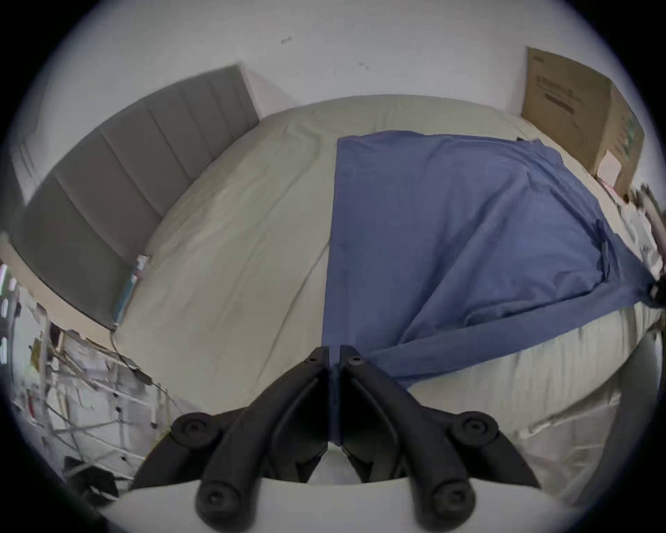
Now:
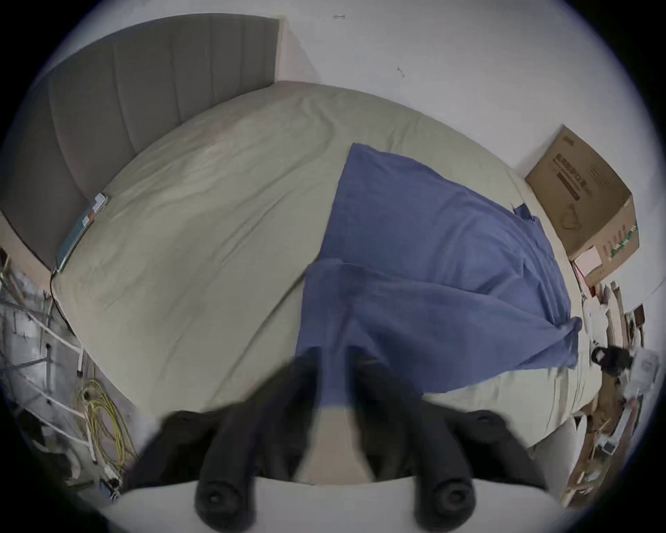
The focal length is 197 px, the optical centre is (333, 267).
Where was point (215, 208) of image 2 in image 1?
[239, 232]
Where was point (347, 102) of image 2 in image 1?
[326, 112]
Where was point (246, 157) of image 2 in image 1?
[254, 187]
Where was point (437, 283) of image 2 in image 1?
[448, 225]
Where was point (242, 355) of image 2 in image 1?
[280, 333]
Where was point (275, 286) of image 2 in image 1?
[299, 270]
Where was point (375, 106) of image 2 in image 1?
[352, 105]
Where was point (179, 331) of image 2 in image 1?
[226, 329]
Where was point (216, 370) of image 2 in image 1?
[259, 352]
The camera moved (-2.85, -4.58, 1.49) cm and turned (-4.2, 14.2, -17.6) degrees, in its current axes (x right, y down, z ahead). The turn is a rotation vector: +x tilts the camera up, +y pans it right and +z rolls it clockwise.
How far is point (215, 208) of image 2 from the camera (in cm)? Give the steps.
In image 1: (239, 232)
Lens distortion: too large to triangulate
Estimated depth: about 20.4 cm
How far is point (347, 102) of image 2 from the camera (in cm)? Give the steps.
In image 1: (326, 112)
Lens distortion: too large to triangulate
Estimated depth: about 51.6 cm
